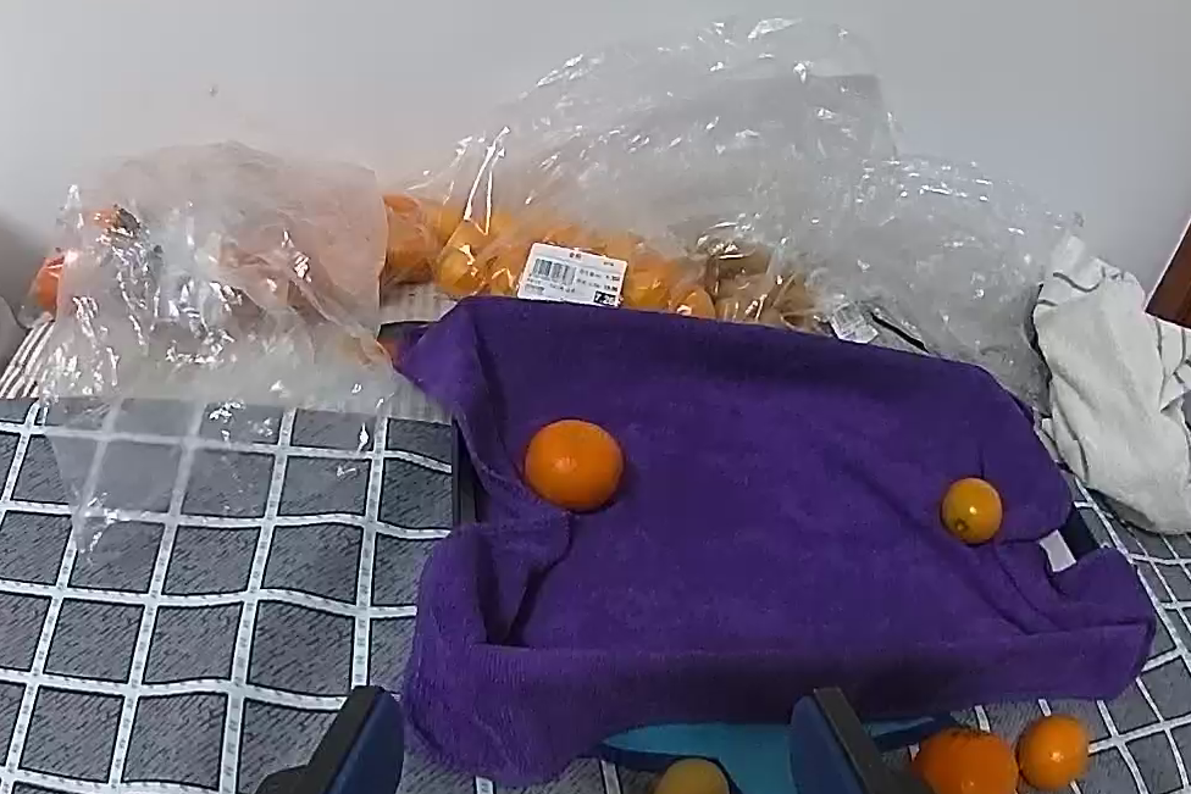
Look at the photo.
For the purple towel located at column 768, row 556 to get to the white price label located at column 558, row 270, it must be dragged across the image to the left.
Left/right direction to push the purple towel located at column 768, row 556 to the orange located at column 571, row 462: left.
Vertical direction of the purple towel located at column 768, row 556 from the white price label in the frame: down
